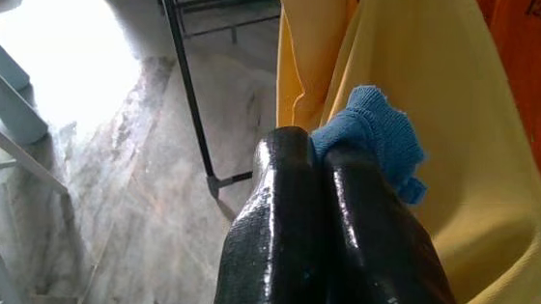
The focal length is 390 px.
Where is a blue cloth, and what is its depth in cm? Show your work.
Position in the image: (371, 125)
Opposite edges: (337, 113), (423, 194)
Size in pixels = sqrt((423 - 337)**2 + (194 - 113)**2) = 118 px
Physical size ~ 2.7 cm
Depth = focal length * physical size / size in pixels = 390 * 2.7 / 118 = 8.9 cm
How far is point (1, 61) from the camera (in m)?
1.081
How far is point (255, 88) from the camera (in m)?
1.174
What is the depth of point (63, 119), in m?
1.072
